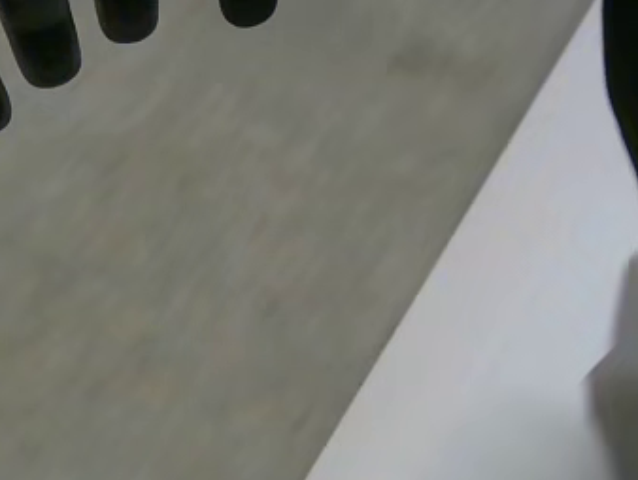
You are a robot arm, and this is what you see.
Estimate the real-world distance between the surface at 450,293 and the surface at 172,180. Report lengths in cm. Tell me briefly.
=> That's roughly 23.1cm.
Estimate the real-world distance between the surface at 370,19 and the surface at 208,19. Report lengths in cm. Tell me briefly.
=> That's roughly 13.1cm.
Estimate the real-world distance between the surface at 199,6 and the surface at 344,138. Report lengths in cm. Tell me briefly.
=> That's roughly 15.3cm.
How far back from the lens is the surface at 370,19 in cm? Tell me briefly.
=> Close to 61.6cm.
Depth of the surface at 208,19 from the viewer in cm? Tell me briefly.
=> The surface at 208,19 sits about 58.2cm away.
Depth reading at the surface at 199,6 in cm? Tell me briefly.
=> Roughly 58.0cm.
